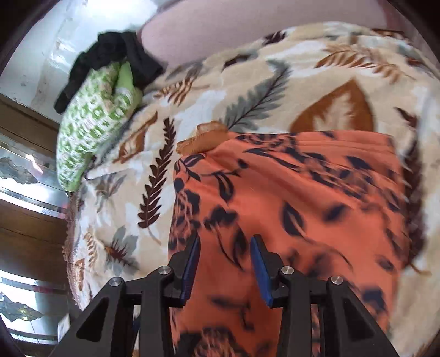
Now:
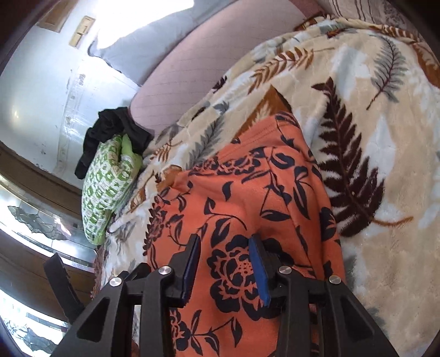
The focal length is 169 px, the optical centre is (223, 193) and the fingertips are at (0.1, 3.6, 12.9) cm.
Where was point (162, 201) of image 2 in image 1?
[187, 171]
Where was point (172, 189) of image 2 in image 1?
[206, 158]
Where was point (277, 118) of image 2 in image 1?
[385, 140]
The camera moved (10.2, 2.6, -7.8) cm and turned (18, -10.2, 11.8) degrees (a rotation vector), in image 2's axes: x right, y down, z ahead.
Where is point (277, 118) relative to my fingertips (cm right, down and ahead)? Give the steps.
Same point in image 1: (385, 140)
Lens distortion: too large to triangulate
Estimated depth ≈ 16.3 cm
Right of the camera ≈ 5.8 cm
Down from the camera ≈ -8.1 cm
From the fingertips = (right, down, depth) - fingertips = (5.8, -8.1, 16.3) - (0.1, 3.6, 12.9) = (5.7, -11.7, 3.4) cm
Between the fingers? no
